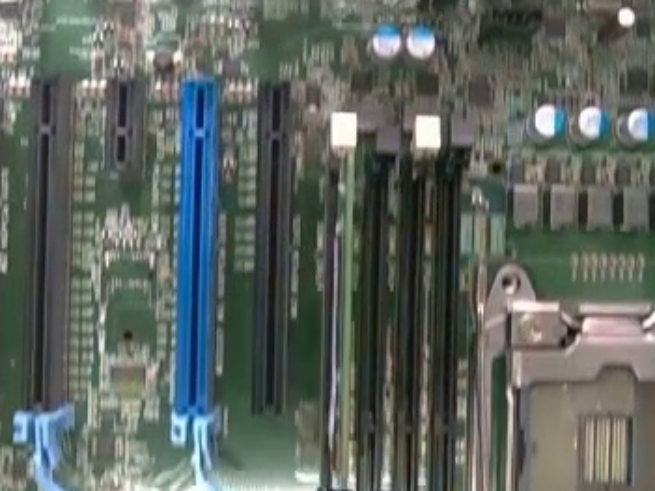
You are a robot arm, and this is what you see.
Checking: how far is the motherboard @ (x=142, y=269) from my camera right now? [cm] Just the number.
20.4
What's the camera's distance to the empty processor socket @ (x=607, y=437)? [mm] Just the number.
207
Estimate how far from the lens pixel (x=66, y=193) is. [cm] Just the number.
20.2
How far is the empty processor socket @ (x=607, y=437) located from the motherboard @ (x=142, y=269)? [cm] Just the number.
13.9
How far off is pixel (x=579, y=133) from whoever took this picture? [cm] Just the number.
20.4
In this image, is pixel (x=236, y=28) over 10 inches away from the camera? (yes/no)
no
